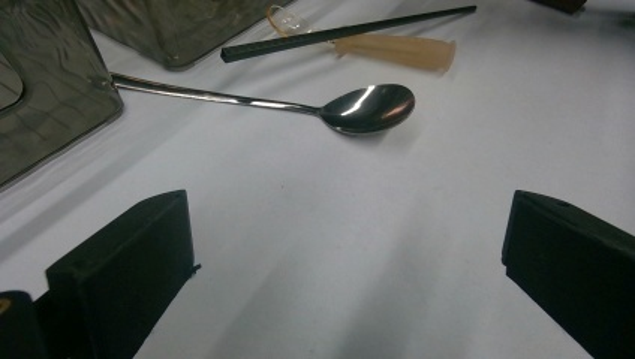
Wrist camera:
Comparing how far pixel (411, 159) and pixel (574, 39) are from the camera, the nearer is pixel (411, 159).
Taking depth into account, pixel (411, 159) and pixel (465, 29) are 16.2 centimetres apart.
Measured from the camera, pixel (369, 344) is 11.7 centimetres away.
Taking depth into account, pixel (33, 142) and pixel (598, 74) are 35.6 centimetres apart.
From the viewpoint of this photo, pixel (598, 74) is 24.1 centimetres away.
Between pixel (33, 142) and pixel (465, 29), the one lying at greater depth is pixel (465, 29).
